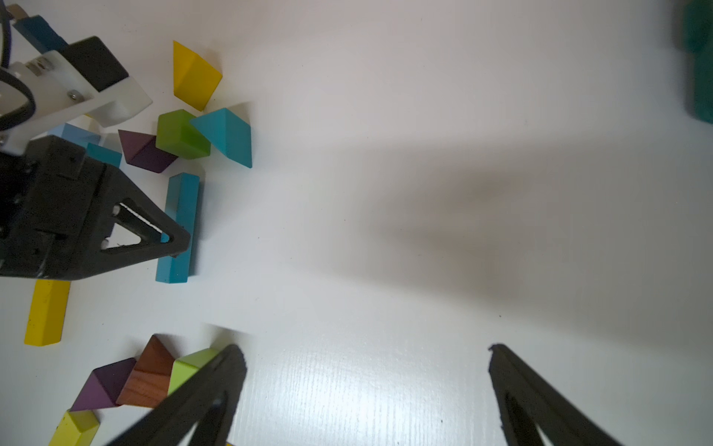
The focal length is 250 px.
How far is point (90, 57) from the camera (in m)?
0.165
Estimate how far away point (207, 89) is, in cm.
24.6
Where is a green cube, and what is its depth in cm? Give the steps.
Location: (179, 140)
Edge pixels: (181, 157), (186, 111)
Span in pixels = √((186 - 181)² + (157 - 111)²) = 46 px
Physical span ≈ 4.0 cm
Distance = focal length · physical span / span in pixels = 250 · 4.0 / 46 = 21.7 cm
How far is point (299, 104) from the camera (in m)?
0.221
